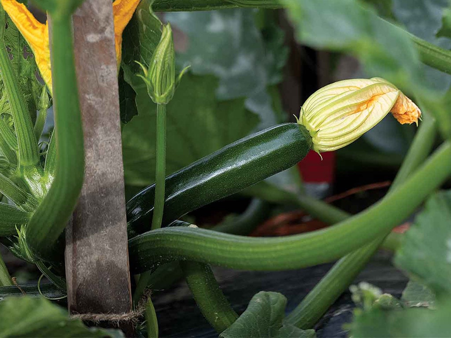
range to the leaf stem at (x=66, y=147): 56.0 cm
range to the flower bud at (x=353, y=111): 69.0 cm
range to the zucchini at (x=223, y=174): 70.7 cm
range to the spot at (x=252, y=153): 71.0 cm
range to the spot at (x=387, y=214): 54.4 cm
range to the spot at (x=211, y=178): 70.8 cm
